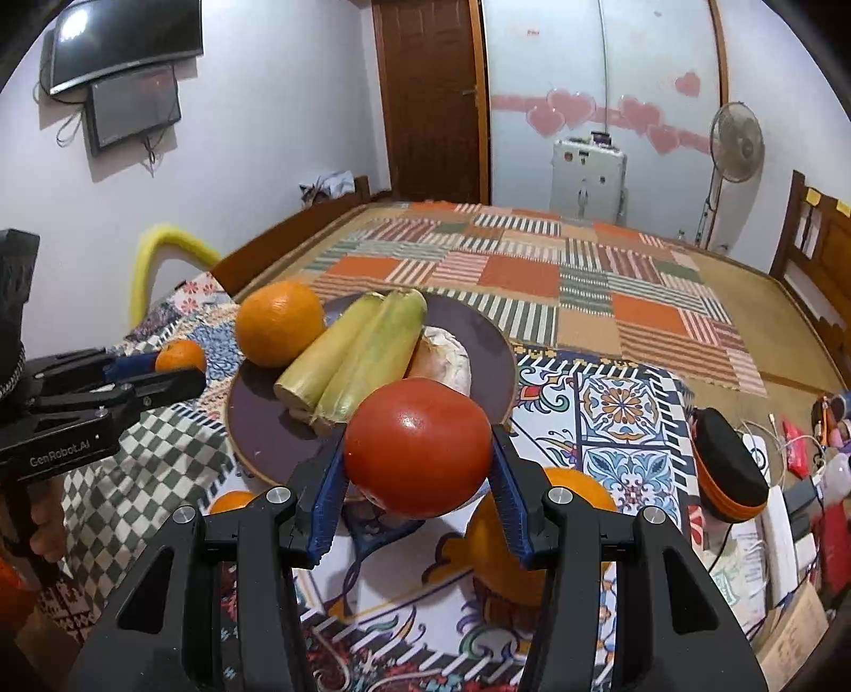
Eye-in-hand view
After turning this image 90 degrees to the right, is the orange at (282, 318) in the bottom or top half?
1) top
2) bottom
1
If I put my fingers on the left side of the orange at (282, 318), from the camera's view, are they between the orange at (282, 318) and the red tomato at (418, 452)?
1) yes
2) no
2
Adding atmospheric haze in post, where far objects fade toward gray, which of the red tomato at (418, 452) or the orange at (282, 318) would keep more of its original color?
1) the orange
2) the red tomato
2
